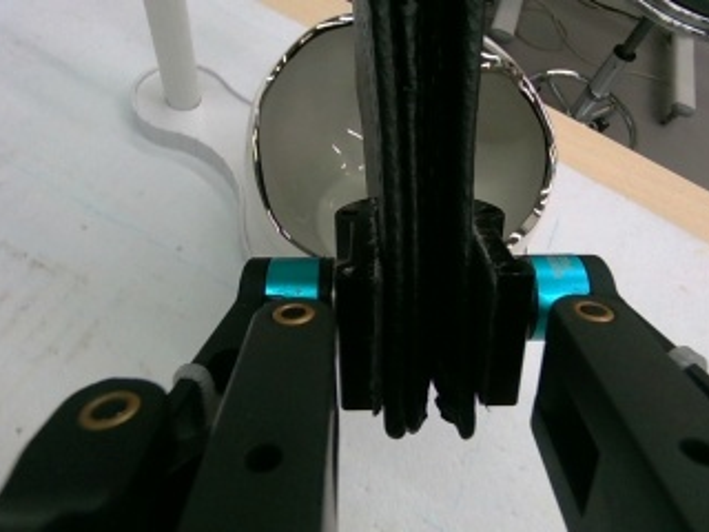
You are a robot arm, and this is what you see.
How far is the wallet at 422,167 from where the picture was taken?
a) 1.9 cm
b) 0.9 cm
c) 7.9 cm
d) 3.9 cm
Answer: c
How far into the scene is the surface at 568,278, counting from the camera?
a) 8.7 cm
b) 0.9 cm
c) 4.1 cm
d) 1.9 cm
Answer: a
Could you work out the distance between the surface at 568,278 and the wallet at 422,167?
a) 1.7 cm
b) 14.4 cm
c) 7.1 cm
d) 3.5 cm
Answer: d
Estimate the camera's range to the surface at 402,200.
a) 5.0 cm
b) 8.0 cm
Answer: b
Looking at this photo, would you say the surface at 187,386 is nearer to the camera than the surface at 590,189?
a) Yes
b) No
Answer: a
Report the depth value at the surface at 663,80.
a) 263.7 cm
b) 784.0 cm
c) 454.7 cm
d) 152.9 cm
Answer: d
